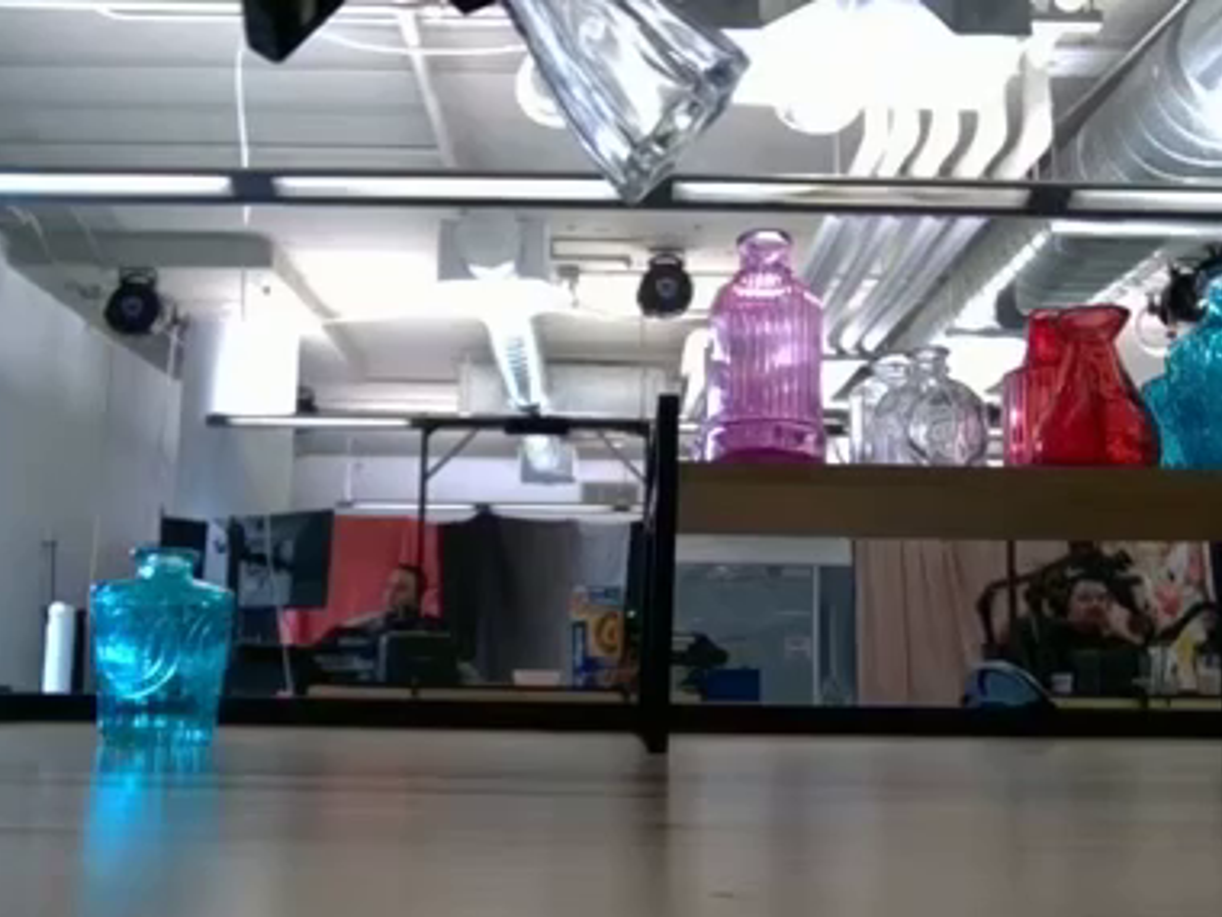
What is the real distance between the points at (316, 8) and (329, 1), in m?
0.009
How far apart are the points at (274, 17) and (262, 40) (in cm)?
1.8
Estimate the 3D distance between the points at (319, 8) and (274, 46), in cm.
3.5
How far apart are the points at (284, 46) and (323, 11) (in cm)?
2.9
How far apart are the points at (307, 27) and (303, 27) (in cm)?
0.2
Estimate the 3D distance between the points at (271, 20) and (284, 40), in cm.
1.4
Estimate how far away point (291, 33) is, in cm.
46.4
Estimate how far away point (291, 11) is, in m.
0.465
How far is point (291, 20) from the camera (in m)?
0.465
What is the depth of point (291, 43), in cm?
46.2
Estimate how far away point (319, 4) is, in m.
0.469
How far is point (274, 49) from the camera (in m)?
0.453
